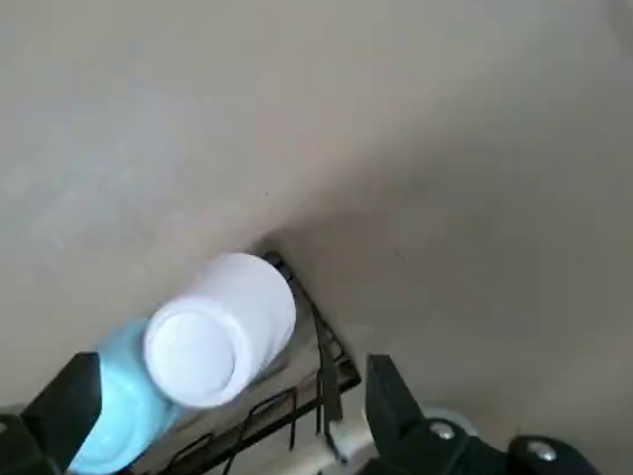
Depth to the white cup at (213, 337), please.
22cm

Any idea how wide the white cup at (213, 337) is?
6cm

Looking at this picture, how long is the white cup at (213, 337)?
10cm

